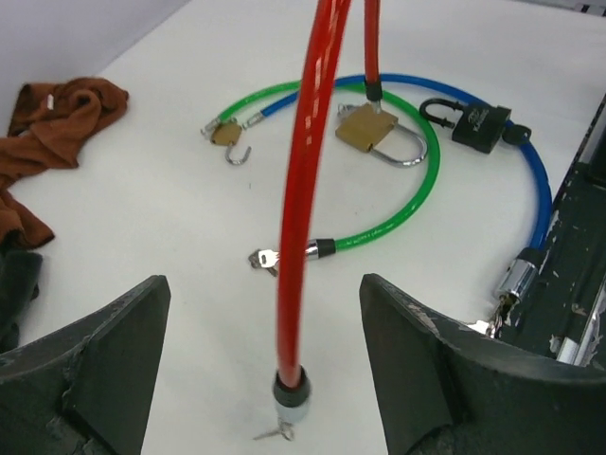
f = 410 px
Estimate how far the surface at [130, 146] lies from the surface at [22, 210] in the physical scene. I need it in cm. About 17 cm apart.
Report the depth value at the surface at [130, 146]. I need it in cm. 57 cm, roughly.
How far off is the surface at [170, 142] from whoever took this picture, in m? Around 0.57 m.
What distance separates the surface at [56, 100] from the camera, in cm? 62 cm from the camera.
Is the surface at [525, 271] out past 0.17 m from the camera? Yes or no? yes
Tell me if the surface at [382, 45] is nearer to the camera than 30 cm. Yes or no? no
